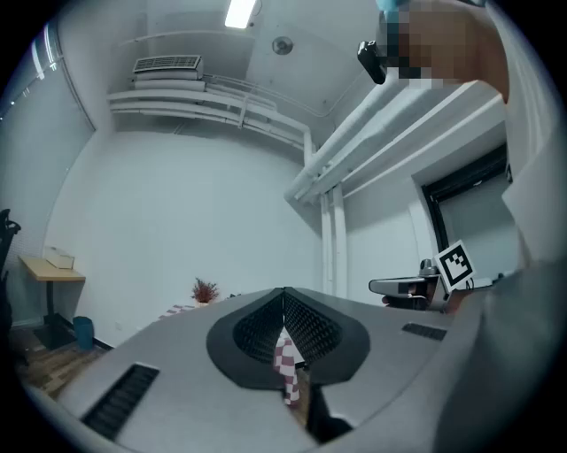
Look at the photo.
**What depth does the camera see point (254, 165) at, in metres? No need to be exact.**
1.58m

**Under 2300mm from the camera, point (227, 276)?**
Yes

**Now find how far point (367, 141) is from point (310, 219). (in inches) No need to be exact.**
42in

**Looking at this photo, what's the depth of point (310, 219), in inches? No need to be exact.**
65in

